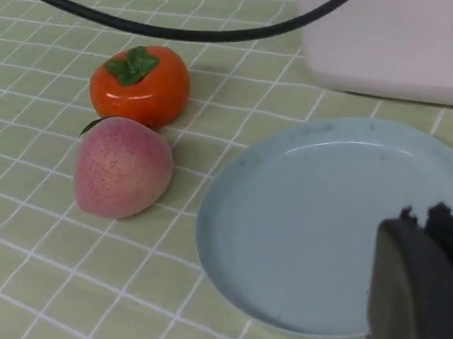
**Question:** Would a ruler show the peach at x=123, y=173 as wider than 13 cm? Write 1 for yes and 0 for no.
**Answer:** 0

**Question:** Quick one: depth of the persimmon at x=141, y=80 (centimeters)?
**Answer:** 60.9 cm

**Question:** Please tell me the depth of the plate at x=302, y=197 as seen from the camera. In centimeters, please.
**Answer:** 52.2 cm

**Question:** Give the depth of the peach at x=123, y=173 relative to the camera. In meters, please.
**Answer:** 0.527 m

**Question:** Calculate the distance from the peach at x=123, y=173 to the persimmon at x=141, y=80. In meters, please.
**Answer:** 0.110 m

